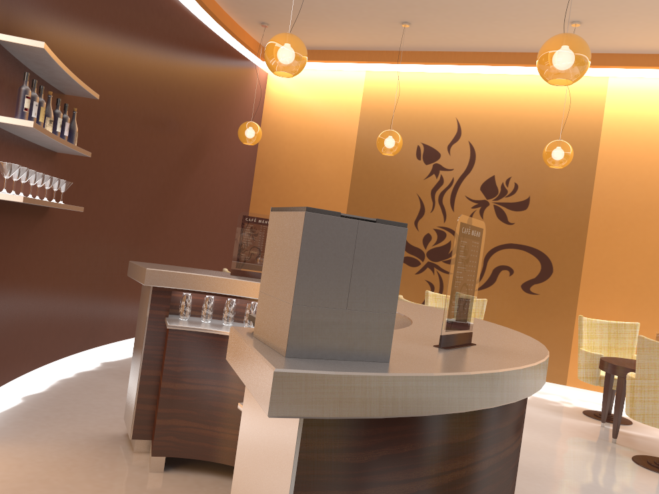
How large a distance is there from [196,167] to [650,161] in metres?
5.43

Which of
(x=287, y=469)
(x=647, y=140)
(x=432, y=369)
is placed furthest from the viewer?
(x=647, y=140)

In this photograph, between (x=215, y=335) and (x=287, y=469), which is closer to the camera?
(x=287, y=469)

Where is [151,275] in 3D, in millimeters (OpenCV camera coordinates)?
(-1019, 164, 3398)

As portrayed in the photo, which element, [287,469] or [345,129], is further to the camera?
[345,129]

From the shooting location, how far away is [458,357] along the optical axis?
167 centimetres

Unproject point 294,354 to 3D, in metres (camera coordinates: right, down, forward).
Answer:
(-0.08, 0.24, 1.33)

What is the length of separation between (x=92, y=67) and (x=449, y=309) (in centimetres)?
425

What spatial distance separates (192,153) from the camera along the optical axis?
717 centimetres

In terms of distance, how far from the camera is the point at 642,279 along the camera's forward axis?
6.90 meters

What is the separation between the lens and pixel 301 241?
51.9 inches

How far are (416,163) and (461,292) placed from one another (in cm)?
621

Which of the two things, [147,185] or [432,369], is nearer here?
[432,369]

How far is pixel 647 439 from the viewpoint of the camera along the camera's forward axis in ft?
18.0

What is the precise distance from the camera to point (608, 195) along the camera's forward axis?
7.07m

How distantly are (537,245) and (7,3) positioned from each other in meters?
6.08

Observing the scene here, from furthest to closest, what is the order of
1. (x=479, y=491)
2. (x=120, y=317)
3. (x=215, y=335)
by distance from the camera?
(x=120, y=317) > (x=215, y=335) > (x=479, y=491)

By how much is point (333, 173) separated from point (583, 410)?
14.3 feet

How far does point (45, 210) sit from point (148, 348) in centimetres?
169

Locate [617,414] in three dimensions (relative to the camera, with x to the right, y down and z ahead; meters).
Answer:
(2.53, 1.47, 5.16)

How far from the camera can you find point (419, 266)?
25.7 ft

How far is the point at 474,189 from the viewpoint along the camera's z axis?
7.63 metres

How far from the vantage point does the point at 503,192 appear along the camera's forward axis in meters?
7.50
